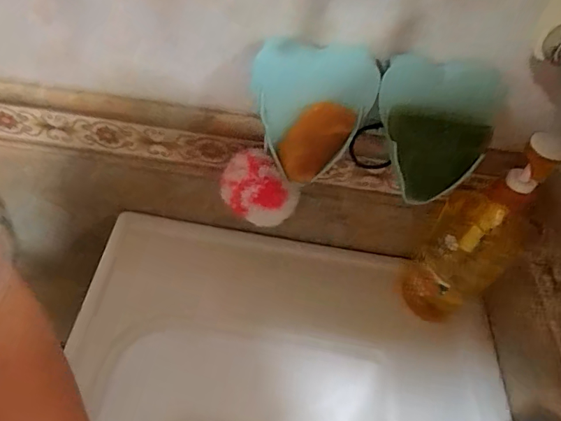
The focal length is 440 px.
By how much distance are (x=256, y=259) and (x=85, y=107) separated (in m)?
0.279

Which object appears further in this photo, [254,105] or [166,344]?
[166,344]

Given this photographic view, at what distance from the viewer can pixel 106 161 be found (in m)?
0.519

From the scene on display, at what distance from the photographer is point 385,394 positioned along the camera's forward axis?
0.537 m

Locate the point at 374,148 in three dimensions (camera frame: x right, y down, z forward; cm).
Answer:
(9.8, -6.5, 46.6)

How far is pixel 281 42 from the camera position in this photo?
37.8 cm

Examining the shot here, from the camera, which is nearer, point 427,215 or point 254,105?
point 254,105

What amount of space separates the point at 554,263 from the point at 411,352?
192 millimetres

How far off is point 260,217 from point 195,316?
209 mm

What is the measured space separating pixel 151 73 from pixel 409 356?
44.7 cm

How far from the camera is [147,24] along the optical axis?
433mm

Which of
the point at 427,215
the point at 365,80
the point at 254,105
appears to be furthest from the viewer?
the point at 427,215

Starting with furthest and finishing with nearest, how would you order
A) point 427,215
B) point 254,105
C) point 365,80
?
1. point 427,215
2. point 254,105
3. point 365,80

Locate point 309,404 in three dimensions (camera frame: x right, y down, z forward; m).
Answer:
(0.037, 0.247, 0.557)

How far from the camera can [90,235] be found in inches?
24.08

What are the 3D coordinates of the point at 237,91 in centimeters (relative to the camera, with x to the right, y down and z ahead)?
(-4.4, -12.1, 44.6)

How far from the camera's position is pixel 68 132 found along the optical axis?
492 millimetres

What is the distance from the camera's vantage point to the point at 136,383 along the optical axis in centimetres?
56.1

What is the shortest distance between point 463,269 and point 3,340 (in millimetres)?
426

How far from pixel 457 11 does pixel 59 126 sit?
0.425 meters

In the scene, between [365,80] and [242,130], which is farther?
[242,130]

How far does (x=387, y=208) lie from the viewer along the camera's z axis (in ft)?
1.751

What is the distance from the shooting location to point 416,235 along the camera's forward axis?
54.9 cm
